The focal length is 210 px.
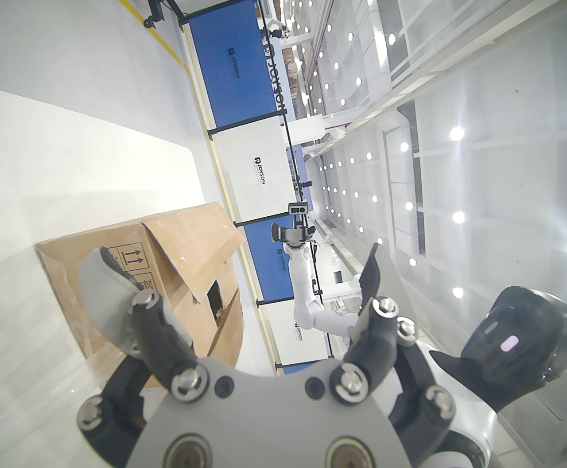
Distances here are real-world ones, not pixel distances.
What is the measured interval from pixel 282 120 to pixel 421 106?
345.4 centimetres

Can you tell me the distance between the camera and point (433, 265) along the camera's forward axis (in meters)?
4.741

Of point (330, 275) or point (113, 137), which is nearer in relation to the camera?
point (113, 137)

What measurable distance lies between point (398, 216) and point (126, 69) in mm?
6033

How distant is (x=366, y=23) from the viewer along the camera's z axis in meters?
4.321

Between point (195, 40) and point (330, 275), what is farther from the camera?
point (330, 275)

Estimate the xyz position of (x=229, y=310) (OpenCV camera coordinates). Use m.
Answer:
(-0.092, 0.162, 0.469)

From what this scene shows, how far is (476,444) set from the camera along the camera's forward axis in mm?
309

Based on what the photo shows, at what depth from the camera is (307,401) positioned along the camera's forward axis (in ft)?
0.177

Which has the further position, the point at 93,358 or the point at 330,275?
the point at 330,275

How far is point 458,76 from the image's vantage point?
332.7 cm

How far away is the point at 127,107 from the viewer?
1.388 meters

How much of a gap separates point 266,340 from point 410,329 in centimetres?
413.7

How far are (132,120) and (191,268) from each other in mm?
1672

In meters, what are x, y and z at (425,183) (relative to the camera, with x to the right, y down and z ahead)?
(3.401, -1.190, 4.540)

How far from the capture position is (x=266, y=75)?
2.748 m

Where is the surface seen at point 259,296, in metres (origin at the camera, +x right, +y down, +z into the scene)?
(-0.202, 1.022, 3.721)

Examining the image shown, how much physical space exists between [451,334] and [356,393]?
6045 mm

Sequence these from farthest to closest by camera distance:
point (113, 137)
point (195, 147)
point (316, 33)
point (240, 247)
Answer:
point (316, 33)
point (240, 247)
point (195, 147)
point (113, 137)

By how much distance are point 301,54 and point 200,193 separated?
322.82 inches

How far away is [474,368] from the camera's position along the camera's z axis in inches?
16.95

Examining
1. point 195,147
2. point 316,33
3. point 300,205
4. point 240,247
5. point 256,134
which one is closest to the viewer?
point 300,205

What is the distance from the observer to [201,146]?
2.647 metres
